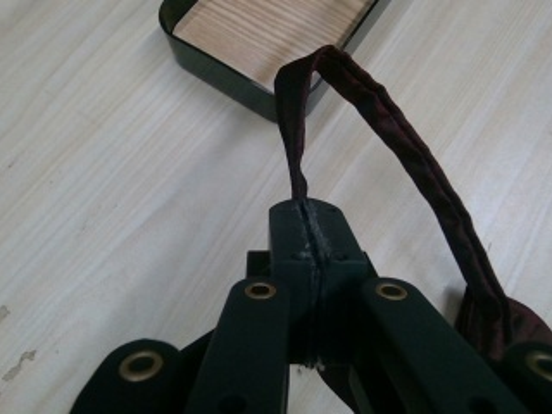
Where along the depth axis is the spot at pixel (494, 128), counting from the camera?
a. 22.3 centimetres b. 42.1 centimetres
a
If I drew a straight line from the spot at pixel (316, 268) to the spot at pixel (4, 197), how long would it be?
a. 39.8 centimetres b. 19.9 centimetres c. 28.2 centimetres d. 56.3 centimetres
b
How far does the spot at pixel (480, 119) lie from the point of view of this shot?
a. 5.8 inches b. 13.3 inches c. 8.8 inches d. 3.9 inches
c
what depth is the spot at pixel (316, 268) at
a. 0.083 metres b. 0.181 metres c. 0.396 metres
a
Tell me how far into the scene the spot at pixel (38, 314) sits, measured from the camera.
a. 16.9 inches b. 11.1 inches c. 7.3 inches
c
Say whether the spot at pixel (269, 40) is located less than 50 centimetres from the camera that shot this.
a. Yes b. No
a
